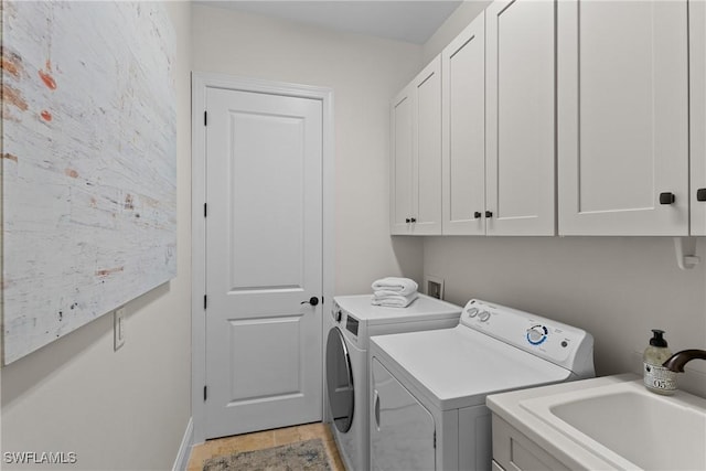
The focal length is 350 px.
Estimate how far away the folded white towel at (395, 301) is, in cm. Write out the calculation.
Opposite edges: (372, 299), (417, 297)
True size ~ 26.7 cm
Size in pixels = sqrt((417 - 372)**2 + (299 - 297)**2) = 45 px
Depth = focal length * true size / size in pixels = 350 * 26.7 / 45 = 207.7 cm
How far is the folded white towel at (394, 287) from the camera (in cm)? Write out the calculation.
Opposite edges: (372, 283), (418, 288)
True size ~ 27.8 cm
Size in pixels = sqrt((418 - 372)**2 + (288 - 283)**2) = 46 px
Depth = focal length * true size / size in pixels = 350 * 27.8 / 46 = 211.5 cm
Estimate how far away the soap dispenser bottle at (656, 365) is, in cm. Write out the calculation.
Opposite edges: (657, 329), (661, 393)
True size ~ 18.4 cm
Size in pixels = sqrt((661 - 657)**2 + (393 - 329)**2) = 64 px
Depth = focal length * true size / size in pixels = 350 * 18.4 / 64 = 100.6 cm
